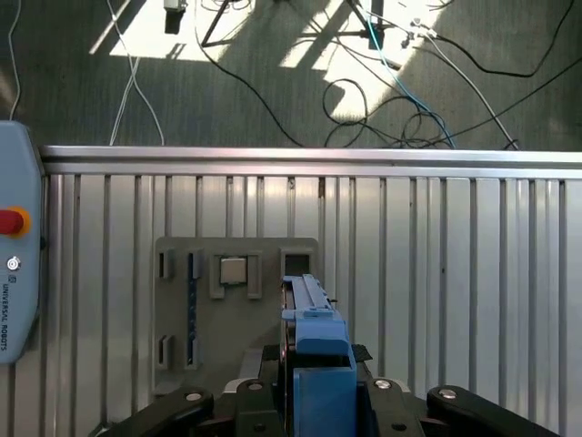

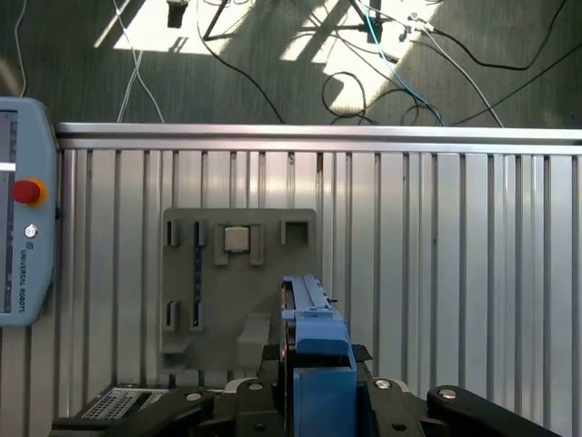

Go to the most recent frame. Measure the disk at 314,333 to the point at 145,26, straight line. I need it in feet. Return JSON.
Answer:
{"result_ft": 5.1}
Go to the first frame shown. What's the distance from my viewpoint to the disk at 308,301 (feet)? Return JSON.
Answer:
{"result_ft": 0.6}
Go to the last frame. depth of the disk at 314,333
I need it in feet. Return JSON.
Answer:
{"result_ft": 0.4}
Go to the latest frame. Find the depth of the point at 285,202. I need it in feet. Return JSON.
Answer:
{"result_ft": 1.6}
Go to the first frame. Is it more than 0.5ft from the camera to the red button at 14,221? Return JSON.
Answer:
{"result": true}
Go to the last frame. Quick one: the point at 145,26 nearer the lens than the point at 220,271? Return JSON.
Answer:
{"result": false}
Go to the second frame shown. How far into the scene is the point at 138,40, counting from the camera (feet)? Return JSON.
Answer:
{"result_ft": 4.4}
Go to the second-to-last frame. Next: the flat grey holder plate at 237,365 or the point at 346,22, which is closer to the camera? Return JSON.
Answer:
{"result": "flat grey holder plate at 237,365"}
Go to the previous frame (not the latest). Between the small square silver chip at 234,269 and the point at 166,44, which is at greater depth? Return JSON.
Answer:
{"result": "point at 166,44"}
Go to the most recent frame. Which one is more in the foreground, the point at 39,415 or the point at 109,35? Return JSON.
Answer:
{"result": "point at 39,415"}
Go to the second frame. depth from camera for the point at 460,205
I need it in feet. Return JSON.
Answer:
{"result_ft": 1.6}
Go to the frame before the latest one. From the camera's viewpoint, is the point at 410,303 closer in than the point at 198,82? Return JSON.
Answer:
{"result": true}
